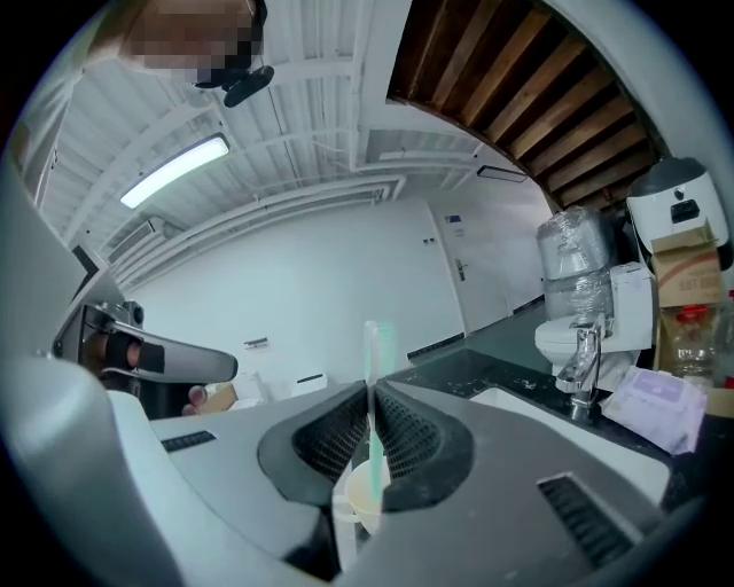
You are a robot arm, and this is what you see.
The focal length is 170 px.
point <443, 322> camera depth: 239.7 cm.
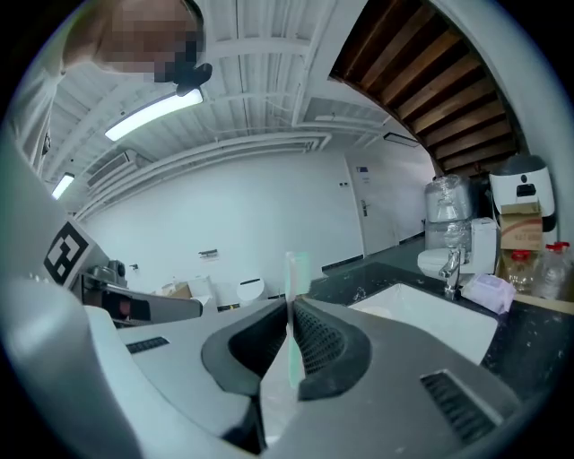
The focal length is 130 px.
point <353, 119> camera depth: 174.0 cm.
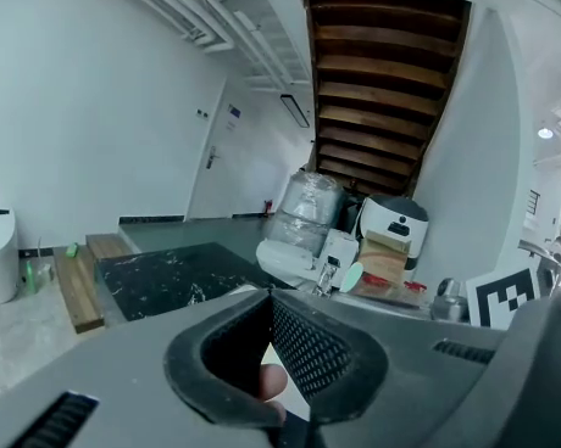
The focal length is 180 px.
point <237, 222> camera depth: 350.2 cm.
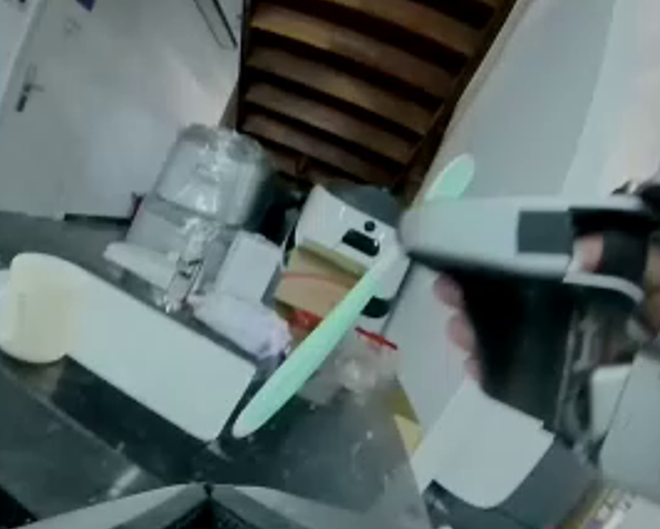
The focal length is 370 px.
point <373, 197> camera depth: 178.5 cm.
